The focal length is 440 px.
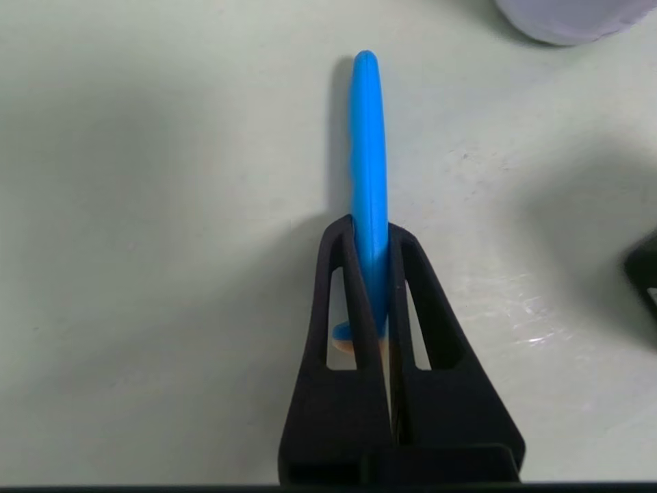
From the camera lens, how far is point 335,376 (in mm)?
75

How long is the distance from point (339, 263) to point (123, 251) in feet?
0.213

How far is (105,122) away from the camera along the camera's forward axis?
128 mm

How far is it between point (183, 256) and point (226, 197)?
2.1cm

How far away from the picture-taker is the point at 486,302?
13.1 cm

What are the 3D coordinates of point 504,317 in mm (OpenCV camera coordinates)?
(52, 21, 131)

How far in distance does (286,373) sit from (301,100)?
80 millimetres

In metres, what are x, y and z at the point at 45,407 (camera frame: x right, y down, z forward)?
(-0.083, 0.048, 0.129)

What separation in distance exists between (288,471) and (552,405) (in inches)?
4.04

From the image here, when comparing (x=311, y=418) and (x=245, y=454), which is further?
(x=245, y=454)

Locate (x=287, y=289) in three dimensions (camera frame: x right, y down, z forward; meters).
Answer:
(-0.012, 0.013, 0.130)

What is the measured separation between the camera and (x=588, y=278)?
0.430 feet

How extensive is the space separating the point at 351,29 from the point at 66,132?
8.8 cm

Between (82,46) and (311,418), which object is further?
(82,46)

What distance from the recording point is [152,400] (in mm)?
130

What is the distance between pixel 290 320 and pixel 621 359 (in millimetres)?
101

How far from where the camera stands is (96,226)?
0.129m

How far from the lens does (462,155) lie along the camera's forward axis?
13.0 centimetres

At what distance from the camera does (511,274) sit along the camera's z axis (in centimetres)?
13.1

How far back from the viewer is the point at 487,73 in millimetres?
129
